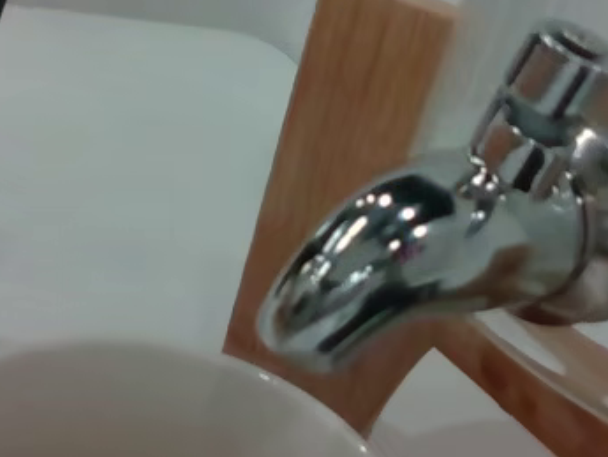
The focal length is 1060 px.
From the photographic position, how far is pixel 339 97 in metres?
0.253

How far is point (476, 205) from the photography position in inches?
6.12

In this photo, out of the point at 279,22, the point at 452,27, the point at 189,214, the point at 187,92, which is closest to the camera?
the point at 452,27

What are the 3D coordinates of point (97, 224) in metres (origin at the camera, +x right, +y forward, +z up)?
(-0.081, 0.418, 0.001)

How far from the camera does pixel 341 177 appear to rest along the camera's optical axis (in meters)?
0.257

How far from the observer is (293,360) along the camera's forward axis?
155mm

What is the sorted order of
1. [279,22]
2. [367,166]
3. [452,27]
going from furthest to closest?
[279,22], [367,166], [452,27]

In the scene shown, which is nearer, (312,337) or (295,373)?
(312,337)

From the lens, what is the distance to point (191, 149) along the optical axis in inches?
20.08

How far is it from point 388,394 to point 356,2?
10.3cm

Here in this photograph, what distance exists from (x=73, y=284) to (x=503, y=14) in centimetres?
21.6

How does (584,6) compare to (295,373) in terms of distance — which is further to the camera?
(295,373)

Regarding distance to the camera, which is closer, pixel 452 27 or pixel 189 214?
pixel 452 27

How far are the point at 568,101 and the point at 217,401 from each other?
0.270 ft

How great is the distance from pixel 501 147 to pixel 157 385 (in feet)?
0.244

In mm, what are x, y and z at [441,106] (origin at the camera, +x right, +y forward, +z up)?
(29, 229, 26)

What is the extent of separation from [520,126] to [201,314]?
24.1 centimetres

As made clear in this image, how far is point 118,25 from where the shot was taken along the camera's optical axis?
25.49 inches

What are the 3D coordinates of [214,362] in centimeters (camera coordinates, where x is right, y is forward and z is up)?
(-1.6, 18.9, -2.4)

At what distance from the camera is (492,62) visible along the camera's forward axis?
20.8 cm

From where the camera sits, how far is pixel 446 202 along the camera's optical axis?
15.4 centimetres

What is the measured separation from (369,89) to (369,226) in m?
0.101

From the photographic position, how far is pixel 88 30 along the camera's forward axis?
0.622m
